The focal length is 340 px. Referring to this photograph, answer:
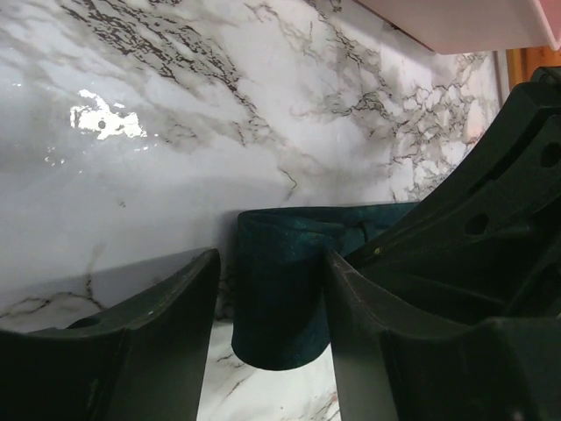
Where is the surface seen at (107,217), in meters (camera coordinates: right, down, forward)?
(-0.061, 0.001, 0.119)

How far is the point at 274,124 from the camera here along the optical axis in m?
0.170

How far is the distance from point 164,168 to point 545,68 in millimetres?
149

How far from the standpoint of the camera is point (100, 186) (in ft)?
0.379

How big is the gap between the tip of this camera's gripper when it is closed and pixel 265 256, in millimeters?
11

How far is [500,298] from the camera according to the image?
144 mm

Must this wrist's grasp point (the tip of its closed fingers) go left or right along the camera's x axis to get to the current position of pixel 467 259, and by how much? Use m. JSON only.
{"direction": "right", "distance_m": 0.085}

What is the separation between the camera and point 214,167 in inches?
5.80

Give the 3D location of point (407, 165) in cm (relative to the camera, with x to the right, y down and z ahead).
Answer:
(10.4, -4.1, 28.5)

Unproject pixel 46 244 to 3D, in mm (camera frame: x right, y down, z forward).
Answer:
(-74, 9, 106)

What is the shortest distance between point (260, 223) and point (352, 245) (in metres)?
0.078

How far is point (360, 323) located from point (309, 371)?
0.172m

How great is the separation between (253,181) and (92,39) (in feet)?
0.275

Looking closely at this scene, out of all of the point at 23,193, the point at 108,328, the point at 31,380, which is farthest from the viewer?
the point at 23,193

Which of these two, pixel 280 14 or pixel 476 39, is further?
pixel 476 39

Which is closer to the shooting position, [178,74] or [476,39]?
[178,74]

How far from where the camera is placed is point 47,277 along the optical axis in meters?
0.108

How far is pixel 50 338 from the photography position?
4.2 cm

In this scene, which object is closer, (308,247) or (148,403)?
(148,403)

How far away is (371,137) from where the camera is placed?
9.32 inches

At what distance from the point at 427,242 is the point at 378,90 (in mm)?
134

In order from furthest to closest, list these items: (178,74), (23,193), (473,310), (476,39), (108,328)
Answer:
(476,39), (473,310), (178,74), (23,193), (108,328)

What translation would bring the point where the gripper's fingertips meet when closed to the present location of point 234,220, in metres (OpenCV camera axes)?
(-0.016, -0.016, 0.011)

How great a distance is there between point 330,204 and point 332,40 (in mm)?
94

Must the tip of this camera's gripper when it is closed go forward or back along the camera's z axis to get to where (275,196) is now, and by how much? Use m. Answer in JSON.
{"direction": "forward", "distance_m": 0.028}

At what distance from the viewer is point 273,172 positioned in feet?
0.568

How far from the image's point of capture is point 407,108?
10.64 inches
